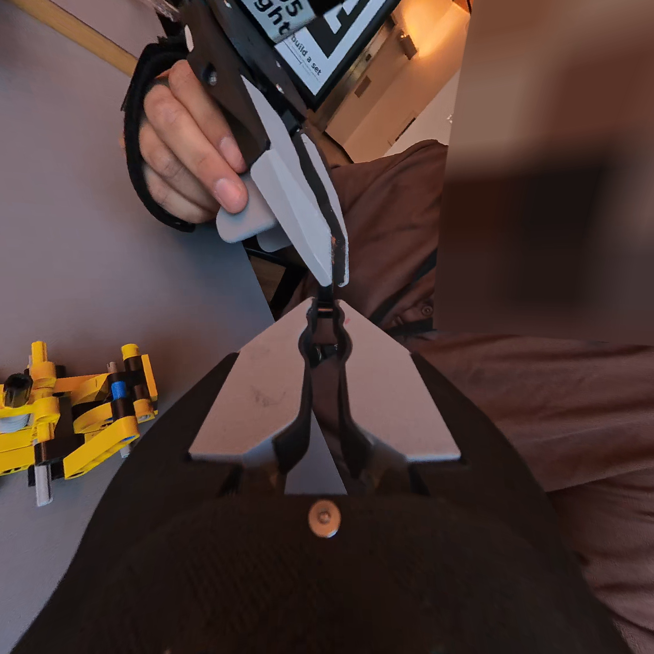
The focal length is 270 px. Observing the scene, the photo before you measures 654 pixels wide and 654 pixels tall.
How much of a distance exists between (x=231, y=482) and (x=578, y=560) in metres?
0.304

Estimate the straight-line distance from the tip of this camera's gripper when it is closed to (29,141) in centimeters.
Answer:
28.4

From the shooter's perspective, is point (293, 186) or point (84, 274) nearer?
point (293, 186)

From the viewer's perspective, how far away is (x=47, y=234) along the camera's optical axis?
0.622ft

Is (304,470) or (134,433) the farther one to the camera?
(304,470)

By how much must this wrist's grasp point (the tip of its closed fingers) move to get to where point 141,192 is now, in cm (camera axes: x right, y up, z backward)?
(-11.9, 7.1, -2.4)

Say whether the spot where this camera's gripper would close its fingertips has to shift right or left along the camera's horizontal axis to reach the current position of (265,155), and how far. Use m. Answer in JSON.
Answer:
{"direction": "left", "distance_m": 0.027}

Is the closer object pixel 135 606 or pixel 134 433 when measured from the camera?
pixel 135 606

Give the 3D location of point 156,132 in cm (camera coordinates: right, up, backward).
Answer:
(-9.0, 10.3, -14.5)

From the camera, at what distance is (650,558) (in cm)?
19.4

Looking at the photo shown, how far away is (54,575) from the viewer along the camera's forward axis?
0.369 ft

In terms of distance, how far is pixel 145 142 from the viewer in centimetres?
15.2

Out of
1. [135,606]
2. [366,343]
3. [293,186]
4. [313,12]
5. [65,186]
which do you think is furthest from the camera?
[65,186]

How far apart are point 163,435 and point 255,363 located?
3.2 centimetres

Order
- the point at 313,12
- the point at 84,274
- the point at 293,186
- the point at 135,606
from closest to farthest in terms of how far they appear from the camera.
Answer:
the point at 135,606
the point at 293,186
the point at 313,12
the point at 84,274

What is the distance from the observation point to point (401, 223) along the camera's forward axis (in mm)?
329

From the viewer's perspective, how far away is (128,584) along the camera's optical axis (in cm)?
4.2

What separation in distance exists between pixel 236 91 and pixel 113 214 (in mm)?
189

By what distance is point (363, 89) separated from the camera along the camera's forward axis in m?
4.473

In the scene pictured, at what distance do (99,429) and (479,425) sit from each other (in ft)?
0.556

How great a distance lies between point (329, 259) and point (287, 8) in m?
0.149

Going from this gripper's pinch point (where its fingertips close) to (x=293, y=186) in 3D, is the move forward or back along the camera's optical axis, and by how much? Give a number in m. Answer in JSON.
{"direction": "back", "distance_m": 0.027}

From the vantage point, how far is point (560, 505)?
23.3 cm

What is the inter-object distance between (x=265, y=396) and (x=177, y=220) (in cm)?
18.2

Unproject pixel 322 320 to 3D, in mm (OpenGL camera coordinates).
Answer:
(-6, 9, -372)

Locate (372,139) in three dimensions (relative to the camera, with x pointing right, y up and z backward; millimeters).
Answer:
(715, 2942, -4313)

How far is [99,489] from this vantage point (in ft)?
0.444
